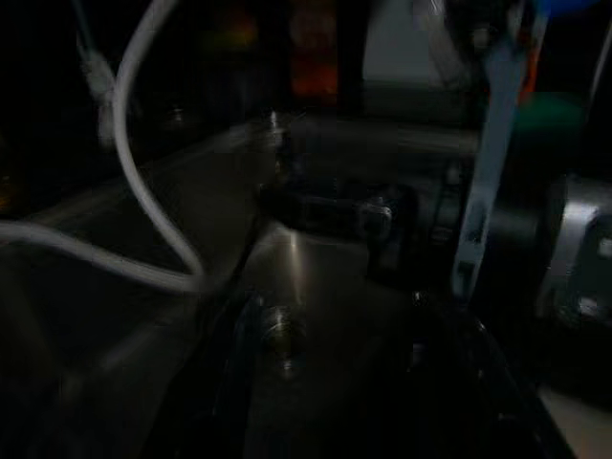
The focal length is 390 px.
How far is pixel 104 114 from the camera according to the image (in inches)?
16.22

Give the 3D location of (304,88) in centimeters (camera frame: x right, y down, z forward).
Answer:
(-1.2, -24.2, 65.9)

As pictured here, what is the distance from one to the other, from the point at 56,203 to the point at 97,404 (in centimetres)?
21.2

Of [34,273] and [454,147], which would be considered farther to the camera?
[454,147]

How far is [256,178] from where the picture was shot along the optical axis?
59.8cm

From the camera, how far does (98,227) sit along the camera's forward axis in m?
0.400

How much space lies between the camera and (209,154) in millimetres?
522

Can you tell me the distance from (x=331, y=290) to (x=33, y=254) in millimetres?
344

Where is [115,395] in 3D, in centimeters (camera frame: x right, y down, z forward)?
(-21.1, 17.7, 41.3)

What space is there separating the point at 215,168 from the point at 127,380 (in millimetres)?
280

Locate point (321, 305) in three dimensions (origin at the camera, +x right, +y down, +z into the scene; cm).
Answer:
(1.4, 10.1, 52.1)

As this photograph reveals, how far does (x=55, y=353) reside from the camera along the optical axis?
389 millimetres

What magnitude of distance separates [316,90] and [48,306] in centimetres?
50.1

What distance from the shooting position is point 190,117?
0.578 m

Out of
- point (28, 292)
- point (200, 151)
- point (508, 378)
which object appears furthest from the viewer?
point (200, 151)

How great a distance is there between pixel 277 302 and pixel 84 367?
0.784 ft

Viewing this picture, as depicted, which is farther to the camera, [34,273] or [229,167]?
[229,167]

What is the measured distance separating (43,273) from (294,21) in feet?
1.631

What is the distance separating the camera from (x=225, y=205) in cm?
55.1

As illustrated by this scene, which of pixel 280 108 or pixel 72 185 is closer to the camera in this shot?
pixel 72 185

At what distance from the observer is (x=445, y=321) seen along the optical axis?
0.286 feet

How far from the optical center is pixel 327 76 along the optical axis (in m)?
0.650

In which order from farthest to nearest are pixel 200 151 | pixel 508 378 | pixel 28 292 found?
pixel 200 151 > pixel 28 292 > pixel 508 378
